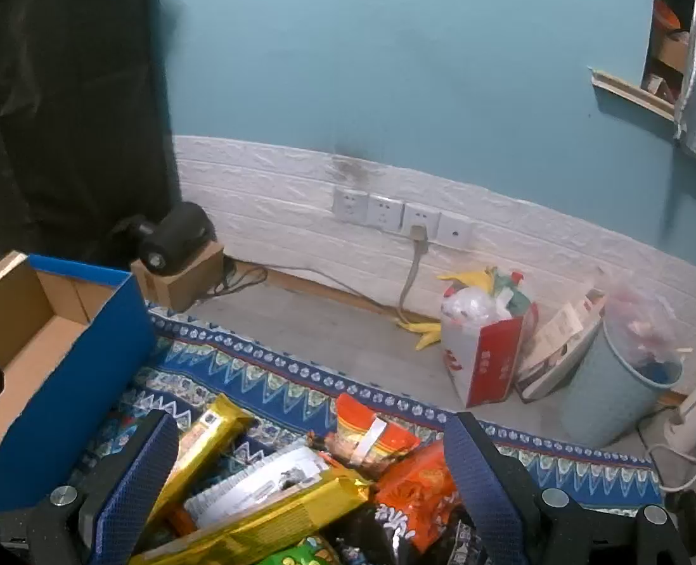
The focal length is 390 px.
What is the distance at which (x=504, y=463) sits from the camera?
0.271 ft

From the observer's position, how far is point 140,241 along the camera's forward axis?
949mm

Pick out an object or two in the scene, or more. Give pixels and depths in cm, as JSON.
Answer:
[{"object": "open cardboard box", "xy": [12, 349], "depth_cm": 39.8}, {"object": "pale blue bin", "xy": [613, 391], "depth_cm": 65.6}, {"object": "red-and-white bag", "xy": [488, 349], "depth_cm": 73.5}]

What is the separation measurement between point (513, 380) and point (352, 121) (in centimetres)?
70.9

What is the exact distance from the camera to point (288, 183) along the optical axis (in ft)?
3.149

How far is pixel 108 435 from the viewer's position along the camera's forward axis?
1.093 ft

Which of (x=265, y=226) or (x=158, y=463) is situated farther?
(x=265, y=226)

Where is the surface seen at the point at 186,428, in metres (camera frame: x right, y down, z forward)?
(-0.163, 0.148, 0.354)

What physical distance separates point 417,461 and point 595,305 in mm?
657

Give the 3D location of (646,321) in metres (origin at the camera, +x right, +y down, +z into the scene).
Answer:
(0.595, 0.061, 0.606)

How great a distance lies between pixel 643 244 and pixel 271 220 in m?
0.942

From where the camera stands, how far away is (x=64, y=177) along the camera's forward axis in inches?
27.60

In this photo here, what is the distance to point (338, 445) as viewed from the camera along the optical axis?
1.026ft

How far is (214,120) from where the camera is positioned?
0.922 metres

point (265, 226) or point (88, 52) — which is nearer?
point (88, 52)

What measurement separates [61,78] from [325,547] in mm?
943

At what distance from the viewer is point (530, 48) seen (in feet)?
1.930

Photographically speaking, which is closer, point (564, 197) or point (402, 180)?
point (564, 197)
